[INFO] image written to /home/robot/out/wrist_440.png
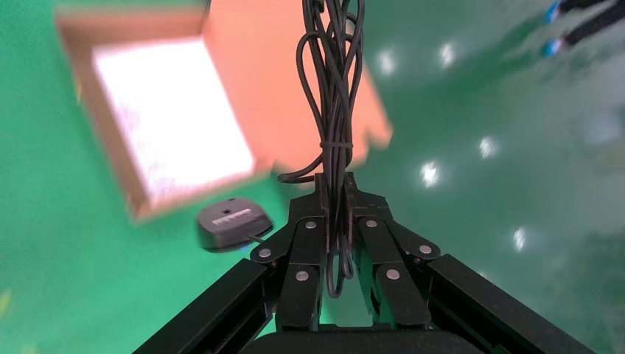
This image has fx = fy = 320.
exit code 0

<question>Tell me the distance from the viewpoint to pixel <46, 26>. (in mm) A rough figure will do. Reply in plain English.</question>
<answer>Depth: 404 mm.</answer>
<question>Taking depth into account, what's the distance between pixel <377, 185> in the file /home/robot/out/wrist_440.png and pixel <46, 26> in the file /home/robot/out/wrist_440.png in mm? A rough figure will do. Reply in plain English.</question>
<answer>Roughly 550 mm in a straight line.</answer>
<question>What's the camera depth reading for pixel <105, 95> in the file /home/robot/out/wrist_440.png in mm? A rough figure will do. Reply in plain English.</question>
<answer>Looks like 409 mm.</answer>
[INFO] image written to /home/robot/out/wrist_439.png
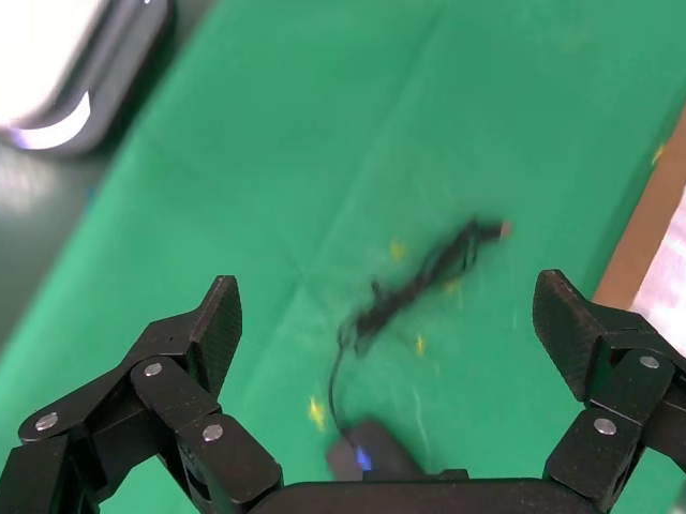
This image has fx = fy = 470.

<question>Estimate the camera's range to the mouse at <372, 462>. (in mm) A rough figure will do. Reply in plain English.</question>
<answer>Roughly 377 mm from the viewpoint.</answer>
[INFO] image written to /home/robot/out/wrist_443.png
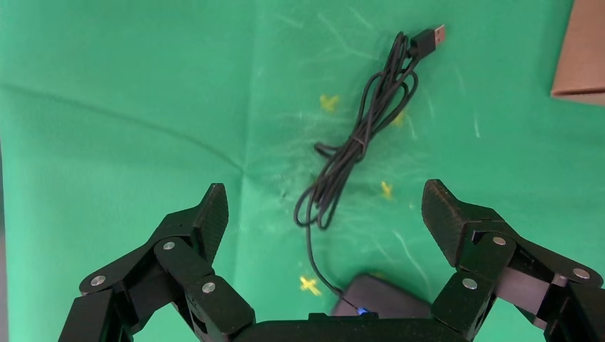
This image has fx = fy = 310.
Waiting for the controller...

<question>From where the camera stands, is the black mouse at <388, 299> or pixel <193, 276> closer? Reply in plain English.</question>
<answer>Pixel <193, 276> is nearer the lens.</answer>
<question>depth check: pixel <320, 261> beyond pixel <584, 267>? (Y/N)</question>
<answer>Y</answer>
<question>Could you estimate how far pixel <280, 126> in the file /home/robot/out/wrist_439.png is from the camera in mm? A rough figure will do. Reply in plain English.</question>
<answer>It's about 360 mm away.</answer>
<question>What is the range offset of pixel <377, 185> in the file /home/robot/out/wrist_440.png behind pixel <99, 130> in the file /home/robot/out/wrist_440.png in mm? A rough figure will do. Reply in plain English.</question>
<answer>221 mm farther.</answer>
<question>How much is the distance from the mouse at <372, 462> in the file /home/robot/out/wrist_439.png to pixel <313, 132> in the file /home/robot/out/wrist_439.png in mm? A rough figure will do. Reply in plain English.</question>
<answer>Roughly 269 mm in a straight line.</answer>
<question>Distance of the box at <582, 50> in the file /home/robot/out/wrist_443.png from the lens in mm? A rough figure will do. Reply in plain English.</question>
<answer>About 243 mm.</answer>
